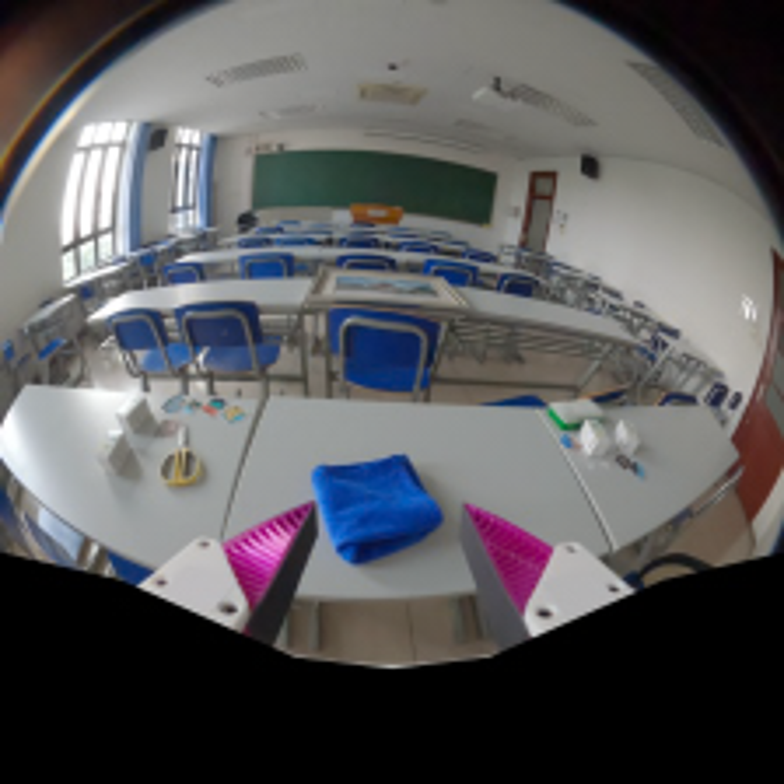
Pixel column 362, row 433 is 0.000 m above the work surface.
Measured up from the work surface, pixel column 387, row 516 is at 0.046 m.
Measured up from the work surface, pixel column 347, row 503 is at 0.037 m.
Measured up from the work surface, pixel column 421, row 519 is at 0.043 m.
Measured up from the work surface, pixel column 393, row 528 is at 0.044 m.
